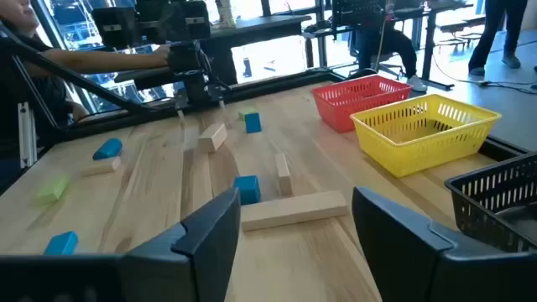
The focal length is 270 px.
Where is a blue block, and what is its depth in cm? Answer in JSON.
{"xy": [247, 183], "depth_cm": 34.0}
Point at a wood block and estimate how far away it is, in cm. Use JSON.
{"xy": [320, 205], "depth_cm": 30.9}
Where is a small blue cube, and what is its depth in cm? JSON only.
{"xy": [252, 120], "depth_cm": 54.5}
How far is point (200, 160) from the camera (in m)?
0.474
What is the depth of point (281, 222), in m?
0.308
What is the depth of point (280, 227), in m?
0.307
